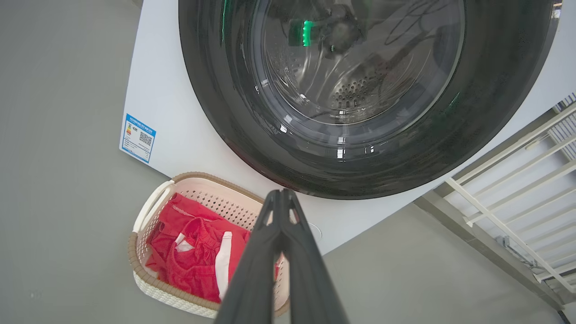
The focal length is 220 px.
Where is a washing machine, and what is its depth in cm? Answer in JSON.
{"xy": [336, 99], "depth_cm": 35.9}
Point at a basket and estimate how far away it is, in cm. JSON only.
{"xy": [227, 199], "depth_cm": 46.5}
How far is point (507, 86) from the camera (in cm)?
26.5
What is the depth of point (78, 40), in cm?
57.5
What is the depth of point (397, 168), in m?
0.36
